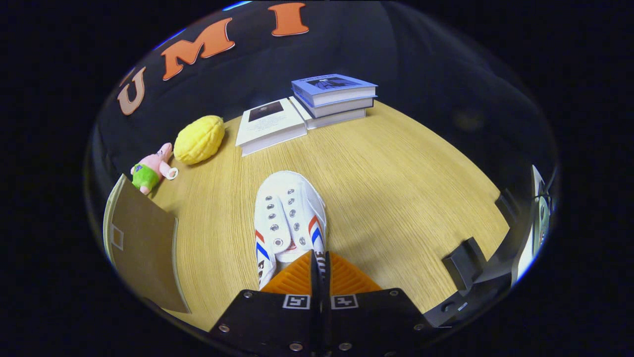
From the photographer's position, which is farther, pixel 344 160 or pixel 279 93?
pixel 279 93

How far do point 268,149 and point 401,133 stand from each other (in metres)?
0.316

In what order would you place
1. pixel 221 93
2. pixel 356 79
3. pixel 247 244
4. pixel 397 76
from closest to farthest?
pixel 247 244
pixel 356 79
pixel 221 93
pixel 397 76

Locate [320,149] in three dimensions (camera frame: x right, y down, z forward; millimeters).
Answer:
(-1, -85, 328)

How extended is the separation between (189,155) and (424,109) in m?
1.037

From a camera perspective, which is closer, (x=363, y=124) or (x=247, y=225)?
(x=247, y=225)

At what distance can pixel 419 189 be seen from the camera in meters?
0.228

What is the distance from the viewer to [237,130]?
462mm

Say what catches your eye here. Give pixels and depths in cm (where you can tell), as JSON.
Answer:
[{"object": "storage box", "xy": [141, 243]}, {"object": "books", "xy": [305, 114], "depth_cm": 38.6}, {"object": "pink toy", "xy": [151, 171]}, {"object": "white shoe", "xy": [290, 218], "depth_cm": 16.4}, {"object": "wooden bench", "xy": [396, 178], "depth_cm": 25.0}, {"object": "yellow plush", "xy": [199, 140], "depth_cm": 30.9}]

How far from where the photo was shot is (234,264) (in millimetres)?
182

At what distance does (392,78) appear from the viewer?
0.642 m

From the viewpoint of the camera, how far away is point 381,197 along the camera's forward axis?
230 millimetres

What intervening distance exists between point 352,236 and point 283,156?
0.228 m

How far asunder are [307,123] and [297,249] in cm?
33.3

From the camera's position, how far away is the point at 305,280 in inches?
3.64

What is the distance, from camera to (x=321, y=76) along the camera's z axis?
18.11 inches

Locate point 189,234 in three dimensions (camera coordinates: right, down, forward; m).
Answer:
(-0.245, 0.106, 0.216)

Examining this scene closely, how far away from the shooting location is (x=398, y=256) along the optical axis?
16.6 cm
